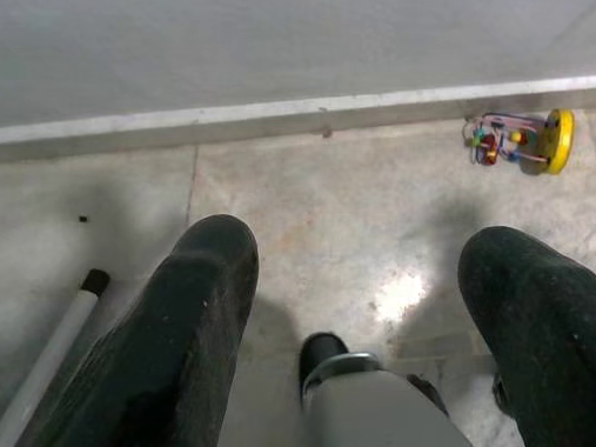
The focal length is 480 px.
Query: I'm trying to figure out how much farther back the white skirting at [298, 109] is than the point at [521, 401]. Any idea? Use cm.
Result: About 48.9 centimetres.
Query: Tell me the distance from the viewpoint to the point at [91, 151]. Use cm.
Result: About 63.9 centimetres.
Query: How far off is the point at [387, 199] from whoever took this picture? Use cm.
Result: About 64.6 centimetres.
Query: Give me the depth of the point at [530, 192]. Use cm.
Result: About 64.7 centimetres.
Query: What is the distance between the camera and the point at [575, 187]? Use cm.
Result: About 64.8 centimetres.
Query: Which is the closer of the two, the point at [486, 60] or the point at [591, 300]?
Result: The point at [591, 300].
Query: Could you work out the distance between the point at [486, 60] and the white skirting at [298, 109]? Use cm.
Result: About 21.9 centimetres.
